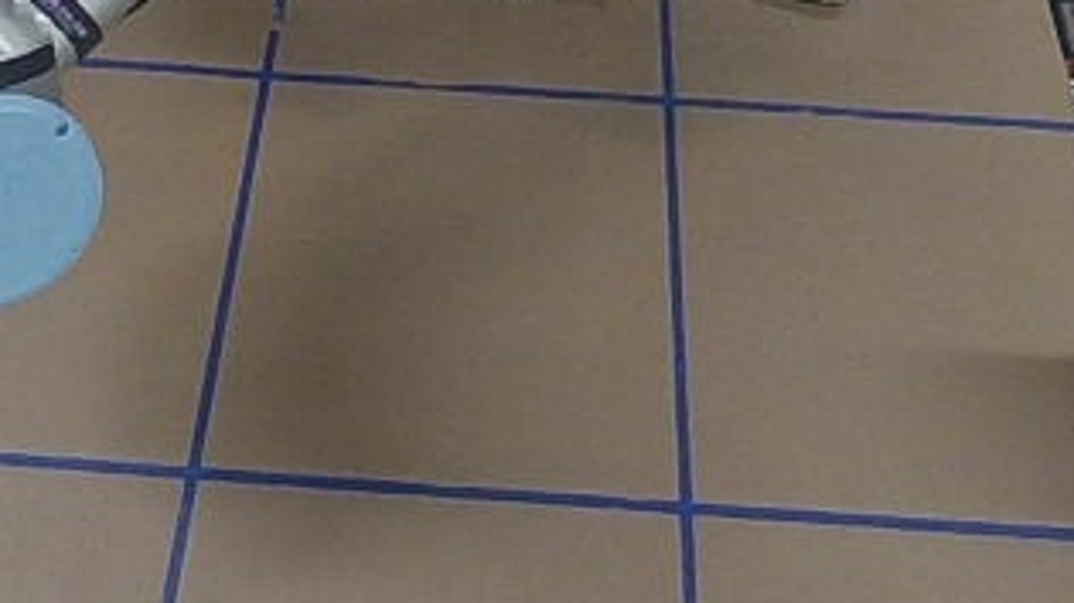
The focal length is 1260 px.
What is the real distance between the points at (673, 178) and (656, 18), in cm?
19.5
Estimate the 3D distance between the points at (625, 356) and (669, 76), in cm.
30.7
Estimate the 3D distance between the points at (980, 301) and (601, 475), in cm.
38.0
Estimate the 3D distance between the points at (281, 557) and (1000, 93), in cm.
81.2
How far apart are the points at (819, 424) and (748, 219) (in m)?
0.199
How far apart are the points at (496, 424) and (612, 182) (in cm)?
26.3
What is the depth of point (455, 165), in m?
1.190
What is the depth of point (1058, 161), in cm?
119.2
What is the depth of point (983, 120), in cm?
122.2
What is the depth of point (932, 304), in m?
1.108
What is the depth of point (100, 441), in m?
1.034
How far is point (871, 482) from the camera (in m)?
1.016
